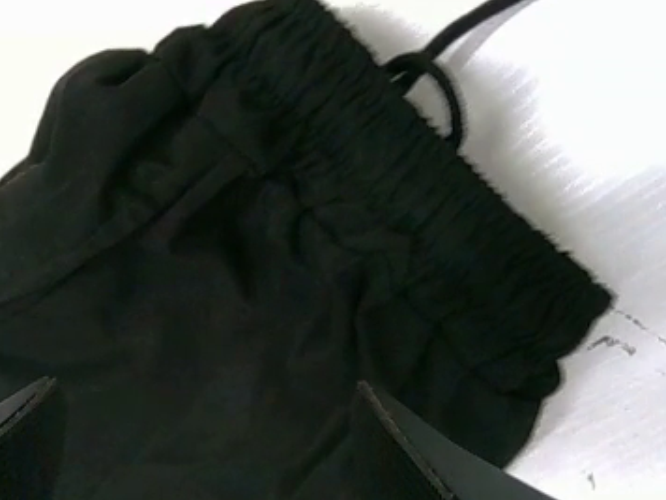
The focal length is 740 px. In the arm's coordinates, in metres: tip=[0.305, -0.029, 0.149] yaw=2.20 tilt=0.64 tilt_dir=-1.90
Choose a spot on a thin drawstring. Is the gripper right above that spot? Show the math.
Thin drawstring: pixel (416, 64)
Going straight down, the gripper lands at: (342, 253)
Offset right in the image ≈ 0.014 m
Offset up in the image ≈ 0.058 m
Image right, in the arm's axes = (cos(yaw), sin(yaw)) = (cos(2.20), sin(2.20)) = (-0.589, 0.808)
Image up, in the arm's axes = (-sin(yaw), cos(yaw)) = (-0.808, -0.589)
Move = offset right × image right + offset up × image up = 0.014 × (-0.589, 0.808) + 0.058 × (-0.808, -0.589) = (-0.055, -0.023) m
Target = tip + move = (0.305, -0.029) + (-0.055, -0.023) = (0.250, -0.052) m
Distance to move = √((-0.055)² + (-0.023)²) = 0.060 m
Lined up (within 0.02 m)? 0.060 ≥ 0.02, so no
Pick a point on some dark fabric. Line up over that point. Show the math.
Dark fabric: pixel (232, 233)
Going straight down, the gripper lands at: (342, 253)
Offset right in the image ≈ -0.037 m
Offset up in the image ≈ 0.003 m
Image right, in the arm's axes = (cos(yaw), sin(yaw)) = (cos(2.20), sin(2.20)) = (-0.589, 0.808)
Image up, in the arm's axes = (-sin(yaw), cos(yaw)) = (-0.808, -0.589)
Move = offset right × image right + offset up × image up = -0.037 × (-0.589, 0.808) + 0.003 × (-0.808, -0.589) = (0.019, -0.032) m
Target = tip + move = (0.305, -0.029) + (0.019, -0.032) = (0.324, -0.061) m
Distance to move = √(0.019² + (-0.032)²) = 0.037 m
Already lined up (within 0.02 m)? 0.037 ≥ 0.02, so no
